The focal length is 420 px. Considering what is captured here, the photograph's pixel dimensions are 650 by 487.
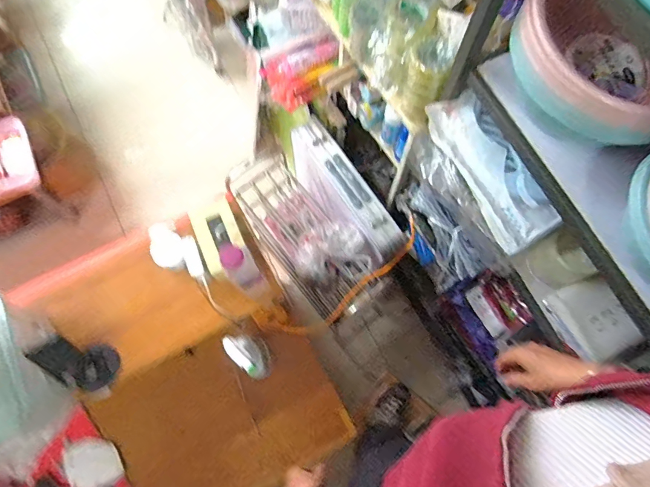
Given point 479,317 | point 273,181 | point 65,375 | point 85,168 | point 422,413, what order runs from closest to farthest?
point 65,375
point 479,317
point 422,413
point 273,181
point 85,168

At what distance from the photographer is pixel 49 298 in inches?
34.35

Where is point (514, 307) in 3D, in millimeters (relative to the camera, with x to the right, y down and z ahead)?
(541, 182, 1162)

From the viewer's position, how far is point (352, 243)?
53.87 inches

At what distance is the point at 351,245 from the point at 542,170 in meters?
0.704

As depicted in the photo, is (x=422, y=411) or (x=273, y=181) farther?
(x=273, y=181)

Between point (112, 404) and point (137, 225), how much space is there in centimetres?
142.7

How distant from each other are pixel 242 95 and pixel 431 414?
6.385 ft

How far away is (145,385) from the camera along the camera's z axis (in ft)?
3.370

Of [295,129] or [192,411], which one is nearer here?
[192,411]

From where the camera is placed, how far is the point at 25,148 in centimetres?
164.0

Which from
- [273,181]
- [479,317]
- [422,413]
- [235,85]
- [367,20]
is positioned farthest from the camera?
[235,85]

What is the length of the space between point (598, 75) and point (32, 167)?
1.890 m

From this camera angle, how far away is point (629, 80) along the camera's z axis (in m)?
0.702

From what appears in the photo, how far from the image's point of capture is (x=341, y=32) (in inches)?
45.79

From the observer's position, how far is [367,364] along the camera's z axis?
5.397 ft

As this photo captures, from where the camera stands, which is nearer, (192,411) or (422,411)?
(192,411)

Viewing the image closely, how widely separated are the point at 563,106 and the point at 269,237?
45.10 inches

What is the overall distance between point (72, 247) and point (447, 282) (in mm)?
1724

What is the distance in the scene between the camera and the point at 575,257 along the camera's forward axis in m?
0.847

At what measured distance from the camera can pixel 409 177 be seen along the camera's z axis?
1199 mm

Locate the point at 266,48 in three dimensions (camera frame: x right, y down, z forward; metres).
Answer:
(-0.193, -0.653, 1.402)

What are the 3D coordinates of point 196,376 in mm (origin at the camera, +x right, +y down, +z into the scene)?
(-315, 329, 1044)
